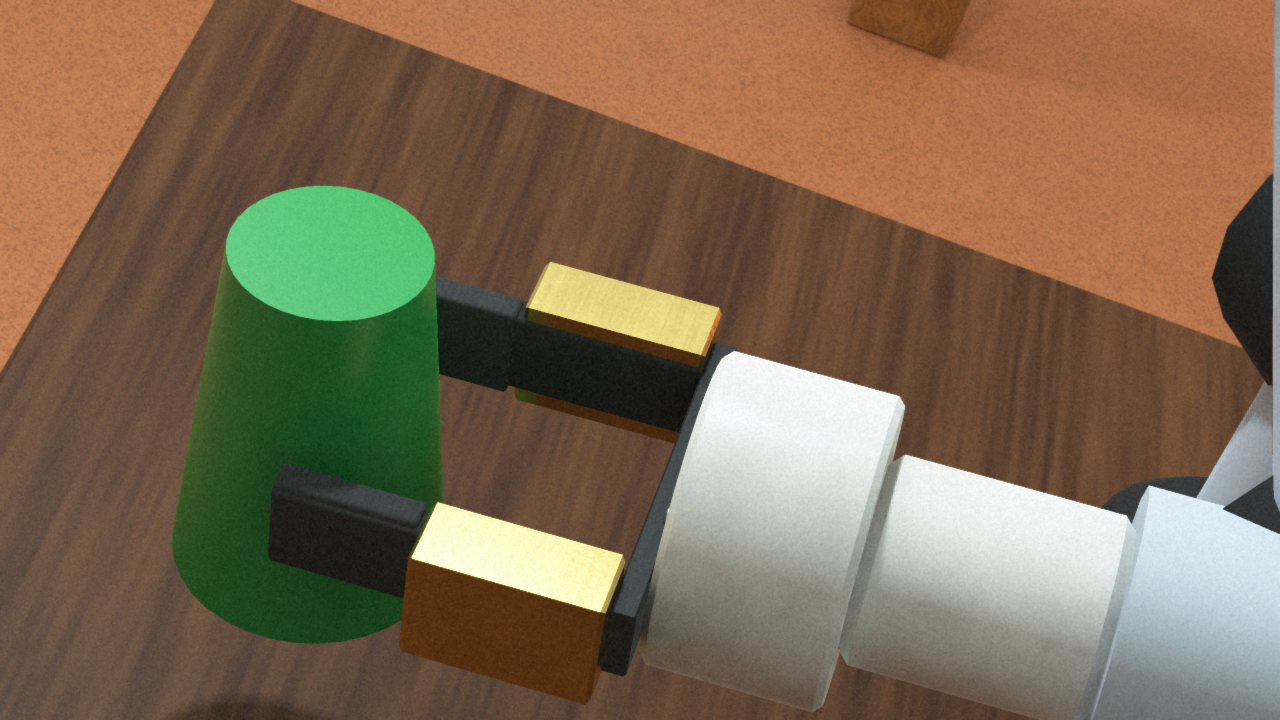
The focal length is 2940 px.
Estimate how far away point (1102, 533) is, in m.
0.65
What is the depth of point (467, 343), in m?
0.70
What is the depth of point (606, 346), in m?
0.69
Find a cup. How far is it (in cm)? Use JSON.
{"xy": [309, 400], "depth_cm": 64.6}
